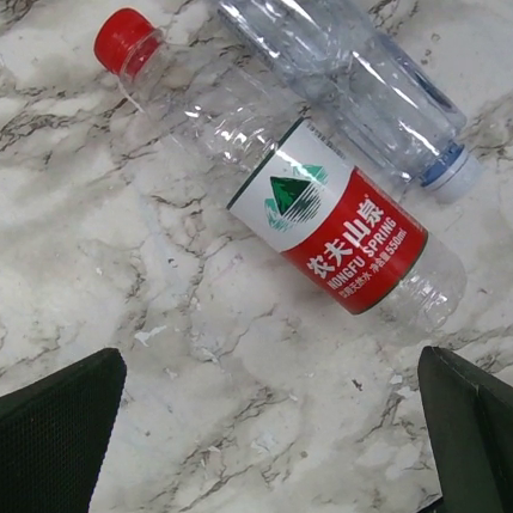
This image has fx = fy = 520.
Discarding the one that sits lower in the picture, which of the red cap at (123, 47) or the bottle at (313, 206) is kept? the red cap
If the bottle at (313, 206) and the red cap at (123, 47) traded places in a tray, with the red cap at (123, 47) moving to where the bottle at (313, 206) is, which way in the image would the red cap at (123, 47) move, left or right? right
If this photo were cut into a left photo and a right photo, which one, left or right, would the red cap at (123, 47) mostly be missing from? right
